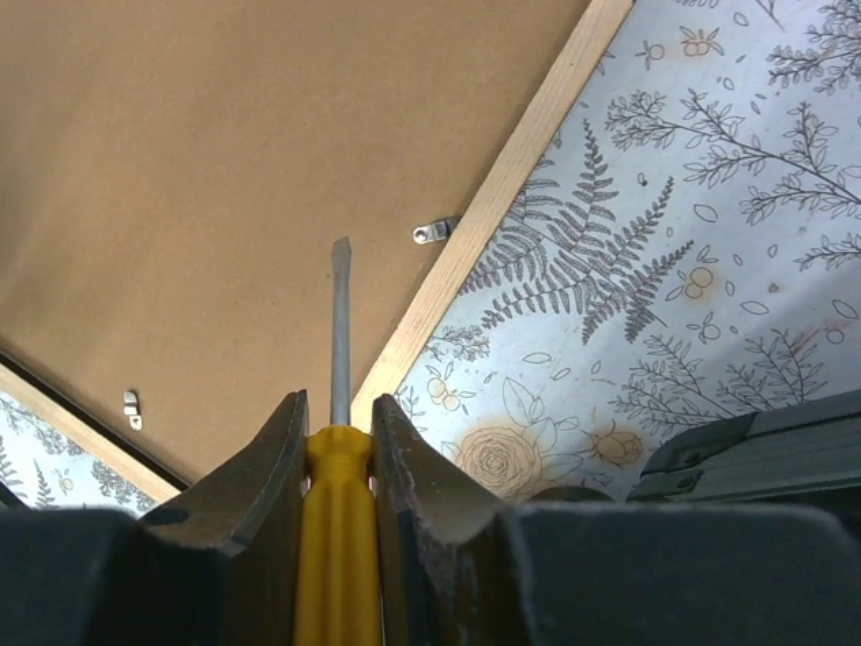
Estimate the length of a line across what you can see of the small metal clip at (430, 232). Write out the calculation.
Actual size ≈ 2.0 cm
Edges: (413, 238), (455, 226)
Apparent size = √((455 - 413)² + (238 - 226)²) = 44 px
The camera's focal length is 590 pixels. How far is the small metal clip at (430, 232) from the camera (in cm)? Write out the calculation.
Depth = focal length · actual size / apparent size = 590 · 2.0 / 44 = 26.8 cm
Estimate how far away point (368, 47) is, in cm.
26.0
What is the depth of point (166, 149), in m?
0.295
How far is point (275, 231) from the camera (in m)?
0.289
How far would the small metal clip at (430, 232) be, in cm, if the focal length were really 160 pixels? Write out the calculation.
Depth = focal length · actual size / apparent size = 160 · 2.0 / 44 = 7.3 cm
